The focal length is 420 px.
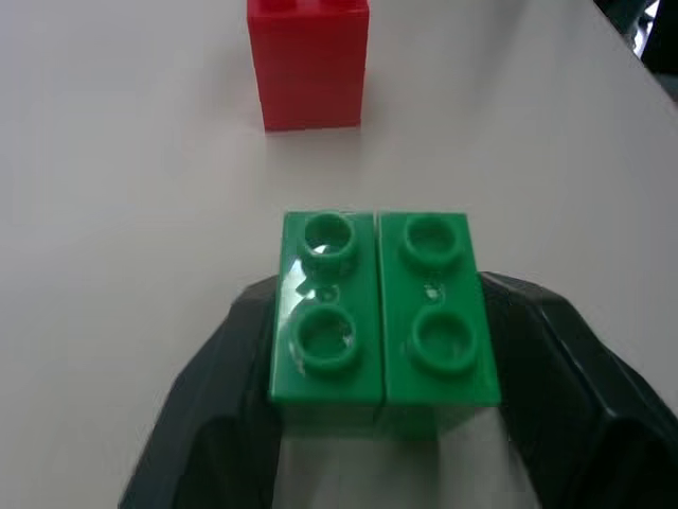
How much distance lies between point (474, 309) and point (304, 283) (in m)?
0.029

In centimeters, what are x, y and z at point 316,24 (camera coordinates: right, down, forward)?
(-0.6, -6.2, 11.2)

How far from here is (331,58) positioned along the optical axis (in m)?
0.121

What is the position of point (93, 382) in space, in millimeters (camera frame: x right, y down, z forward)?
(-57, 29, 96)

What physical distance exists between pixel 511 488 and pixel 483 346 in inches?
1.43

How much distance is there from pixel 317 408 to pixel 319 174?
79mm

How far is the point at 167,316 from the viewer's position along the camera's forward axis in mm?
104

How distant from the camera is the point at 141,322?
0.104 meters

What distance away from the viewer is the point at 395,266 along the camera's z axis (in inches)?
2.90

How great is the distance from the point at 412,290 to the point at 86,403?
0.078m

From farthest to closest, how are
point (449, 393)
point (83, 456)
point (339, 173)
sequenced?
point (339, 173), point (83, 456), point (449, 393)

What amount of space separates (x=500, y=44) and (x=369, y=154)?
0.266 ft

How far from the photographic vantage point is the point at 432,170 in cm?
12.9

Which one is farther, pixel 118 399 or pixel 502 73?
pixel 502 73

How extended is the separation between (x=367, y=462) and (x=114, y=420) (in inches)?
2.20

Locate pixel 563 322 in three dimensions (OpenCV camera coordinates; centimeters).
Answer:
(3.8, 1.1, 7.0)

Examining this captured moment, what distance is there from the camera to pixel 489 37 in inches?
6.52

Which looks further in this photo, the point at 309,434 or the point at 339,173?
the point at 339,173

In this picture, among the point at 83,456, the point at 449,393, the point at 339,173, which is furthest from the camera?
the point at 339,173

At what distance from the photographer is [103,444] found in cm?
8.9

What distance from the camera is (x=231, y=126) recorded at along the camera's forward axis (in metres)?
0.141

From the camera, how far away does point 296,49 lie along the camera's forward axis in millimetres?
118
